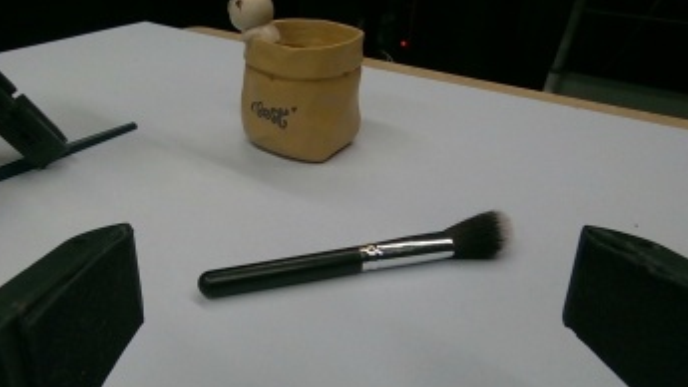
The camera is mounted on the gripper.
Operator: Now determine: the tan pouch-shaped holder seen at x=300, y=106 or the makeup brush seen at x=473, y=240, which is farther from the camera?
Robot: That's the tan pouch-shaped holder.
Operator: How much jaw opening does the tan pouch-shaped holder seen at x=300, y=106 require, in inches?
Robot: Around 3.0 in across.
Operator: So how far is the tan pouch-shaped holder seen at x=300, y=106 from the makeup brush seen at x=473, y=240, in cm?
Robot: Straight line: 13.4 cm.
